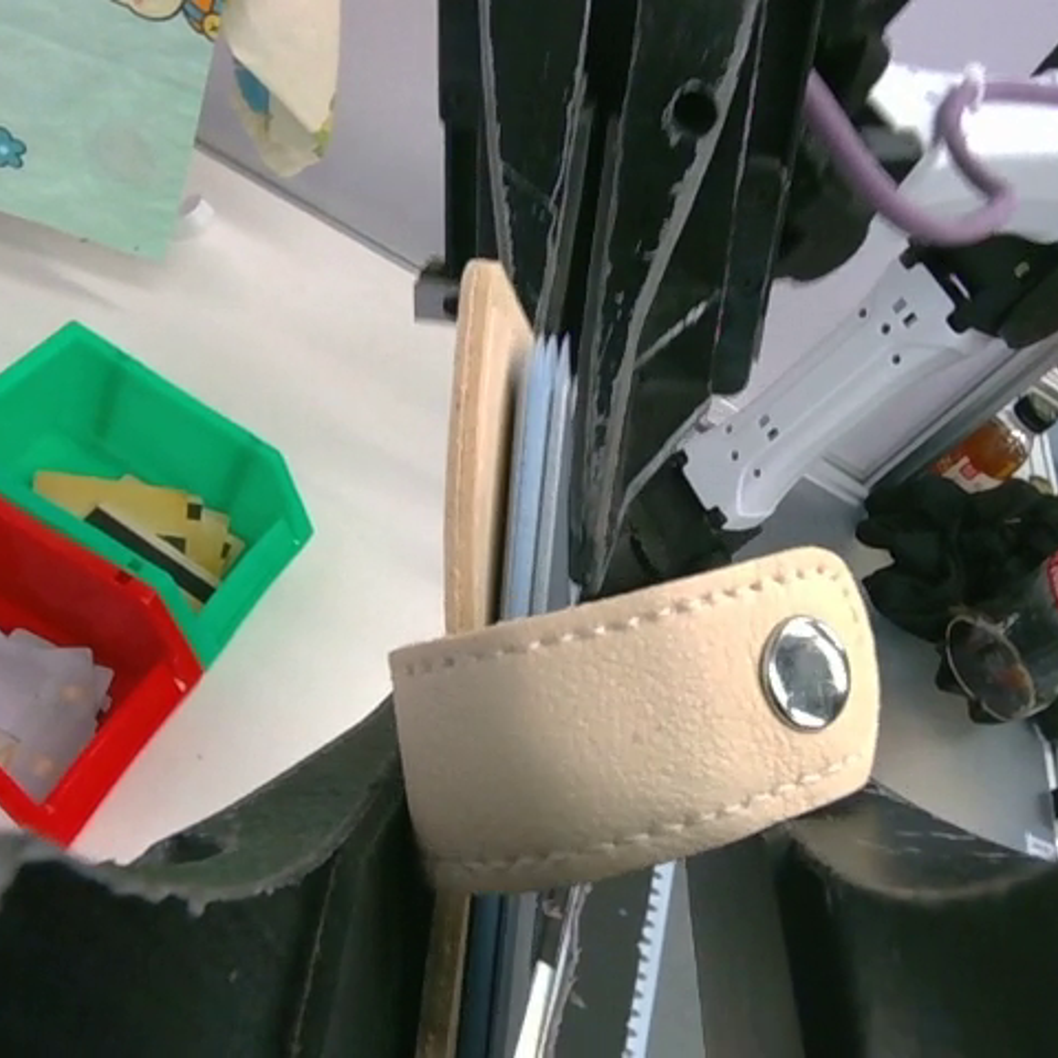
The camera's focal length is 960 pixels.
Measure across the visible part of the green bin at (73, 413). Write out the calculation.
Physical size ~ 18.2 cm
Opposite edges: (0, 372), (272, 582)
Size in the image = sqrt((272 - 0)**2 + (582 - 372)**2) = 344 px
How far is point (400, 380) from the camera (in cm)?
76.3
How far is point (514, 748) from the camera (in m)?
0.081
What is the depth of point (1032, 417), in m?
0.937
